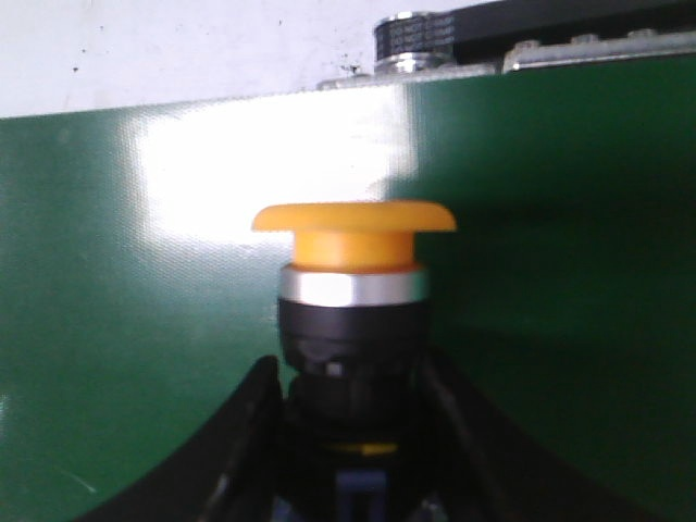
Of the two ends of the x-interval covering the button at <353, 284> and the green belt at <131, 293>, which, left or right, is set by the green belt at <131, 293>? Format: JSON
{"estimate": "left"}

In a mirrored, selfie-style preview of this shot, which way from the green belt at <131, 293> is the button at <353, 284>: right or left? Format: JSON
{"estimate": "left"}

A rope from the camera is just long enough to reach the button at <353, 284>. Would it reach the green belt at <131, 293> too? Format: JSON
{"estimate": "no"}

